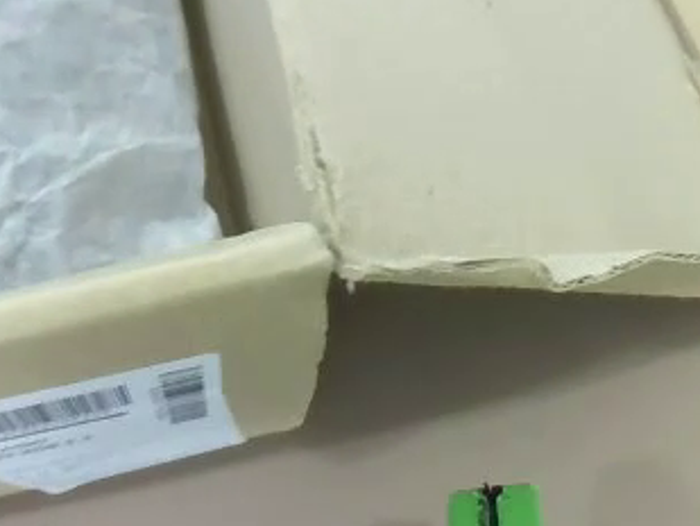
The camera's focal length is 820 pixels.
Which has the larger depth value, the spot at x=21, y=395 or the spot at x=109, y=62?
My answer is the spot at x=109, y=62.
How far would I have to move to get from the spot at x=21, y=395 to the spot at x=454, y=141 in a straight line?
~82 millimeters
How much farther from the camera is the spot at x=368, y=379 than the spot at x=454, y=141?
I'd say 88 millimeters.
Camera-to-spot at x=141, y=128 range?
The depth is 193 millimeters.
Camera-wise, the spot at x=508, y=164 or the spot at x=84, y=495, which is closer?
It looks like the spot at x=508, y=164 is nearer.
